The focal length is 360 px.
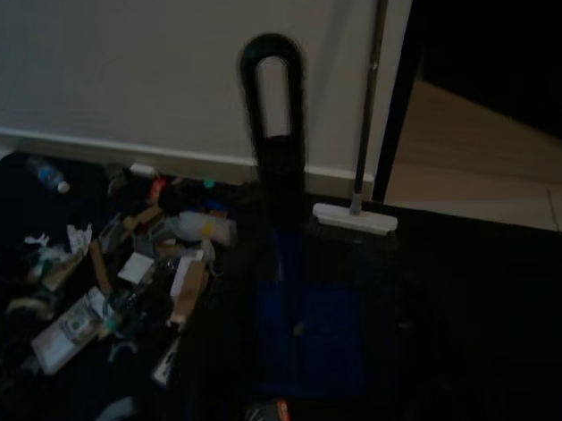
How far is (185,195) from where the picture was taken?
1.029 meters

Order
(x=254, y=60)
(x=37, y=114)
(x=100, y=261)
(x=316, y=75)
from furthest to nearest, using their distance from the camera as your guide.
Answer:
(x=37, y=114), (x=100, y=261), (x=316, y=75), (x=254, y=60)

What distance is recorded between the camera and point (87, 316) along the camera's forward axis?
83.5cm

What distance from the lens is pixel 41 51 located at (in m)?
0.883

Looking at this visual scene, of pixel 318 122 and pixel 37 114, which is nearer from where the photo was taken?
pixel 318 122

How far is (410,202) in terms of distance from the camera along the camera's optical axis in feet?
3.342

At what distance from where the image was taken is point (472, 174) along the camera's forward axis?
3.490ft

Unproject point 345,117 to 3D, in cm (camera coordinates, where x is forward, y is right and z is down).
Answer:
(81.7, 14.5, -21.0)

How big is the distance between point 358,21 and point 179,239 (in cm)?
67.3

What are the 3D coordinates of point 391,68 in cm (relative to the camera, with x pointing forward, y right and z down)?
(69.7, 21.4, -27.5)

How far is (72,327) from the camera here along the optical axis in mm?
826

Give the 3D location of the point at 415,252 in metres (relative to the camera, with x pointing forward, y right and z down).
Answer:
(0.919, 0.342, 0.106)

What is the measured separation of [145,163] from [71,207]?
256 mm

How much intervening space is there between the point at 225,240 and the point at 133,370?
0.361 m

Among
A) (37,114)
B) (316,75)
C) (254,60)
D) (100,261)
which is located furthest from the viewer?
(37,114)

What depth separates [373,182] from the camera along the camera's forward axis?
0.967 metres

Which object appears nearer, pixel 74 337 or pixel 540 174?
pixel 74 337

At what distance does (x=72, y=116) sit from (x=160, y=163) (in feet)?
0.914

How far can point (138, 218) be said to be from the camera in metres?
1.004

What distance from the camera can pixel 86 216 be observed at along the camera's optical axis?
1073 mm

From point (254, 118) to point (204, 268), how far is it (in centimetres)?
78.2

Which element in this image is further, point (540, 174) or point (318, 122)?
point (540, 174)

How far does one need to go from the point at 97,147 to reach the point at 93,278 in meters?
0.439
